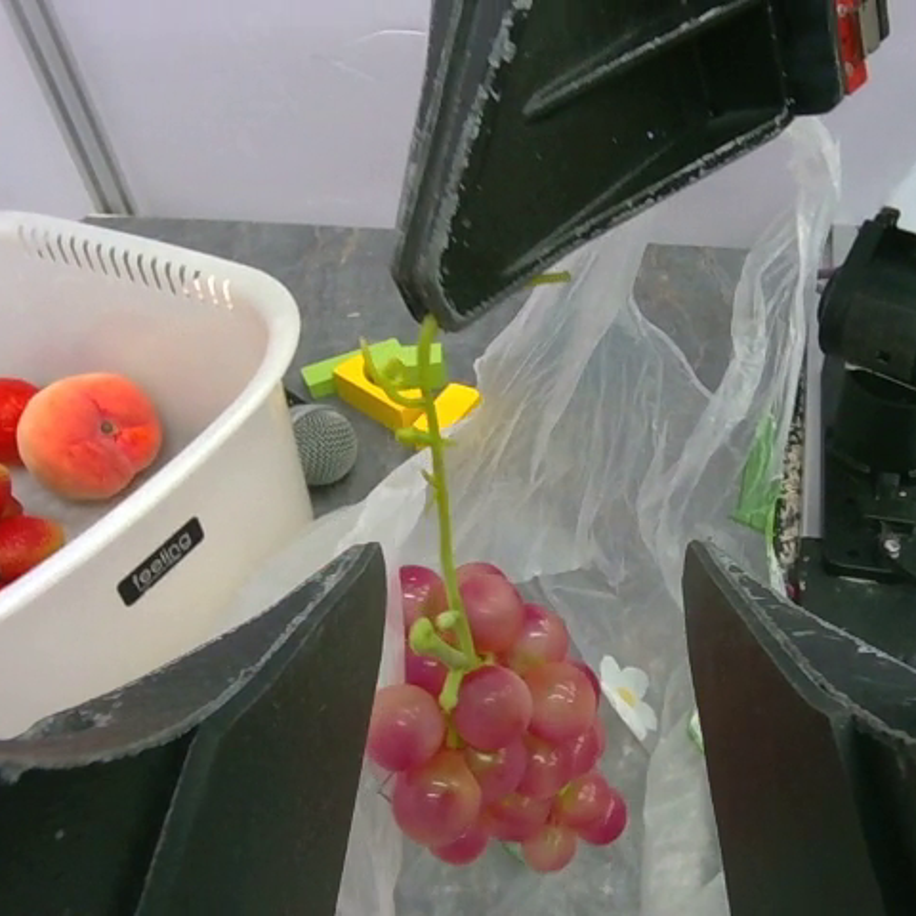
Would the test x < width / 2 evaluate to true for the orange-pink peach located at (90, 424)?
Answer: Yes.
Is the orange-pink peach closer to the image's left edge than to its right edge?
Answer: Yes.
